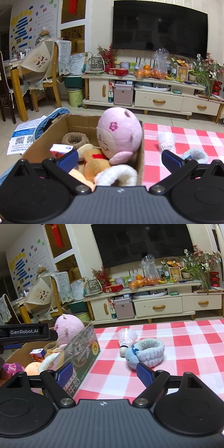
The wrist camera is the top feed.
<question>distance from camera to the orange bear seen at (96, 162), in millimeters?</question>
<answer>I'd estimate 202 mm.</answer>
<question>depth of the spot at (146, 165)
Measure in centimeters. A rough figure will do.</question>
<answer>Roughly 28 cm.</answer>
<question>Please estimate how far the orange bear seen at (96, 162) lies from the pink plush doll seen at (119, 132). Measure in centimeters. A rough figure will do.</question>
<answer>Roughly 6 cm.</answer>
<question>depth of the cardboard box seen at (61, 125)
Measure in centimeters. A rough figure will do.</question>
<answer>30 cm from the camera.</answer>
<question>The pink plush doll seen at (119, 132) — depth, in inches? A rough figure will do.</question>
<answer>Looks like 8 in.</answer>
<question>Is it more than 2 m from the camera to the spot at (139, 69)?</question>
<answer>No.</answer>
